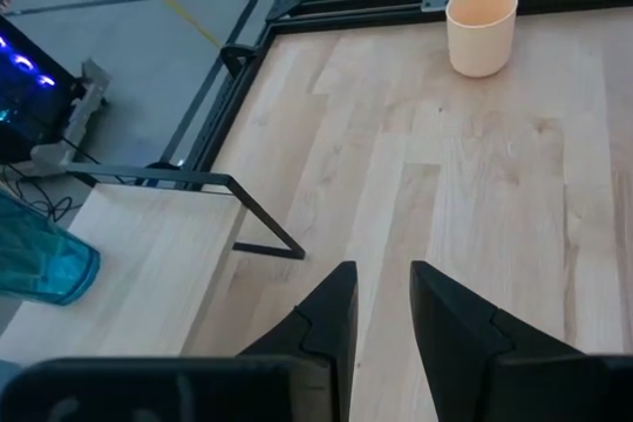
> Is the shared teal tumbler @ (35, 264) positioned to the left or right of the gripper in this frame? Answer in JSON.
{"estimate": "left"}
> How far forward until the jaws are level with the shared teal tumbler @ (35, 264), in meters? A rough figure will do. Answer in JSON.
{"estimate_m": 0.17}
